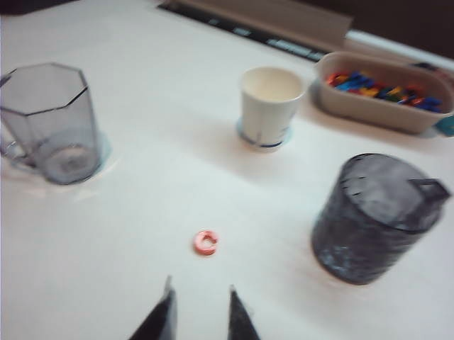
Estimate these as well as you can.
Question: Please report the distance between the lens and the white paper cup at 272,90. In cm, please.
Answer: The z-distance from the camera to the white paper cup at 272,90 is 39.5 centimetres.

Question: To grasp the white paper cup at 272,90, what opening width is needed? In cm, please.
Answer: Edge to edge, the white paper cup at 272,90 spans 6.1 centimetres.

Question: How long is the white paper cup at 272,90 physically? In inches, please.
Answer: From one end to the other, the white paper cup at 272,90 is roughly 3.9 inches.

